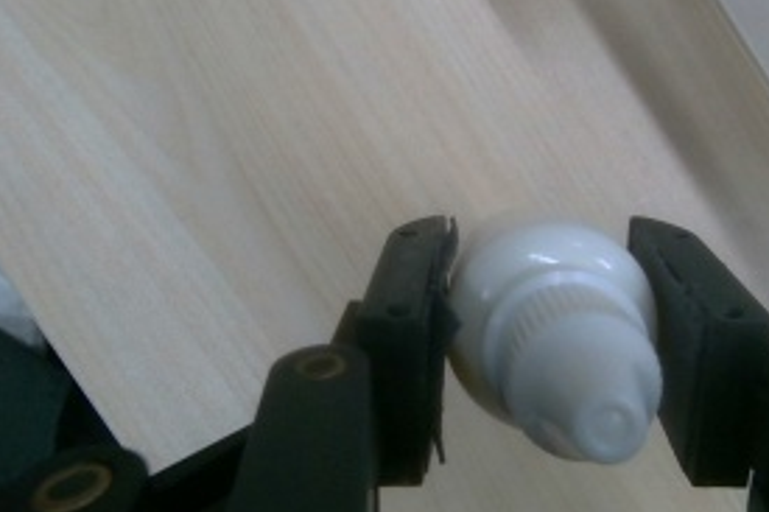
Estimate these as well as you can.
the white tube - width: 1.1 in
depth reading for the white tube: 2.8 in
